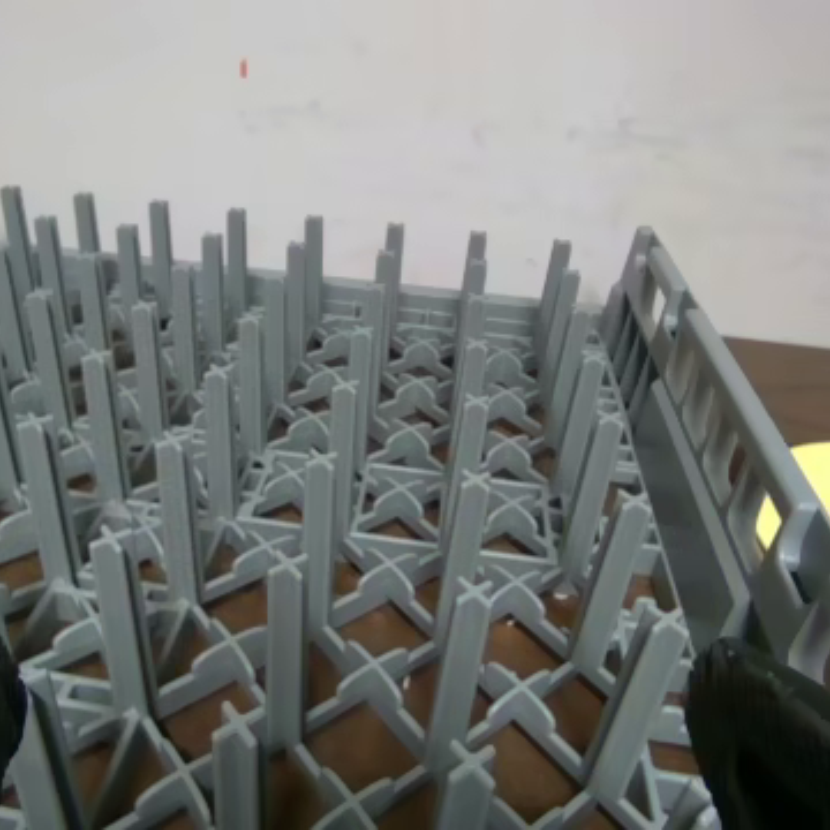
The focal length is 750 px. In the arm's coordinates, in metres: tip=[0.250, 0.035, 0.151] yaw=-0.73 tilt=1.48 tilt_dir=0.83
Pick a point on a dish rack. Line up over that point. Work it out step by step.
Dish rack: at (180, 471)
Going straight down, the gripper lands: below the picture
Error right in the picture ≈ -0.053 m
Error up in the picture ≈ 0.154 m
Picture right, in the arm's axes = (cos(yaw), sin(yaw)) = (cos(-0.73), sin(-0.73)) = (0.745, -0.667)
Picture up, in the arm's axes = (-sin(yaw), cos(yaw)) = (0.667, 0.745)
Move = error right × picture right + error up × picture up = -0.053 × (0.745, -0.667) + 0.154 × (0.667, 0.745) = (0.063, 0.150) m
Goal = tip + move = (0.250, 0.035) + (0.063, 0.150) = (0.313, 0.185) m
Distance to move = √(0.063² + 0.150²) = 0.163 m
Lined up before moving (within 0.02 m)? 0.163 ≥ 0.02, so no
